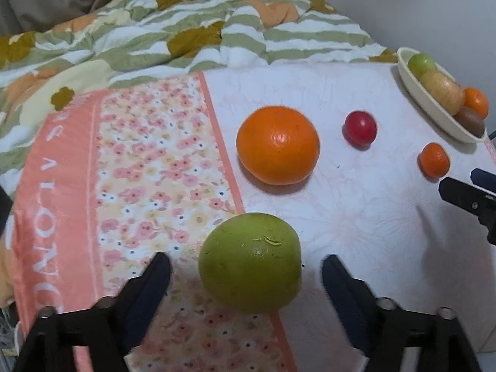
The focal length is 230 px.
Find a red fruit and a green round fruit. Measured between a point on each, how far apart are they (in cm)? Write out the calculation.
Red fruit: pixel (359, 128), depth ≈ 18.0 cm
Green round fruit: pixel (249, 262), depth ≈ 9.9 cm
Gap across the image ≈ 13.0 cm
Depth gap = 18.0 − 9.9 = 8.1 cm
Straight-line distance = √(gap across the image² + depth gap²) = √(13.0² + 8.1²) = 15.3 cm
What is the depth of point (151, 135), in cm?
17.8
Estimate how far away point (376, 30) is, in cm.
76.4
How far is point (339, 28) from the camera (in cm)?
66.4
